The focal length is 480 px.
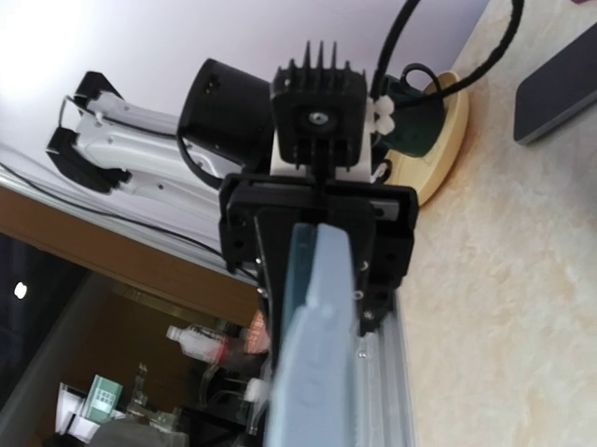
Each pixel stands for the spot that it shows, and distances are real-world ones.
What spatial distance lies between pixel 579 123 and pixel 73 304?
233.35 inches

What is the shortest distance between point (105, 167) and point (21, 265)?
16.013ft

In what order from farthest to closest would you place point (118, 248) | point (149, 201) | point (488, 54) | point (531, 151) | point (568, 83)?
point (118, 248), point (149, 201), point (488, 54), point (531, 151), point (568, 83)

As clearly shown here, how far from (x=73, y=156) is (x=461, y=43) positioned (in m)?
0.56

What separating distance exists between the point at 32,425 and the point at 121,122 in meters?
5.13

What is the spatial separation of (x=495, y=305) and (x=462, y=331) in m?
0.04

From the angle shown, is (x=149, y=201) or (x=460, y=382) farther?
(x=149, y=201)

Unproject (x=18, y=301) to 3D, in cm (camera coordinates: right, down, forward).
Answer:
(-288.3, 80.9, 452.5)

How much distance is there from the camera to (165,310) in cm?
606.4

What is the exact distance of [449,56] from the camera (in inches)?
26.87

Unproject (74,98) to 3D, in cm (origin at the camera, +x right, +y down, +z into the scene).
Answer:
(-21.3, -12.2, 42.8)

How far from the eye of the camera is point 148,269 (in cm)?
182.6

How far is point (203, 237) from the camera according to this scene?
901 mm

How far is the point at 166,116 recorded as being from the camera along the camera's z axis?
1.357 feet

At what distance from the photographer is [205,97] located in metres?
0.28

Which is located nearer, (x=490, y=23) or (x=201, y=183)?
(x=201, y=183)

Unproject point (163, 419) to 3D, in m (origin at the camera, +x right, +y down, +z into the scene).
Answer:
(-0.916, 1.378, 3.144)

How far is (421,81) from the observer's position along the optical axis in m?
0.67

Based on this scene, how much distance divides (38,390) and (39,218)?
3.74 m

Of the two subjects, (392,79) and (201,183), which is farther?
(392,79)

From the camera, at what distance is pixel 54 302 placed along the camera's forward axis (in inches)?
206.40

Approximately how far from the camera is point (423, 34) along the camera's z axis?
67.1 centimetres

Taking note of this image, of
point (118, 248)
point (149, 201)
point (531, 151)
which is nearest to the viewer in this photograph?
point (531, 151)
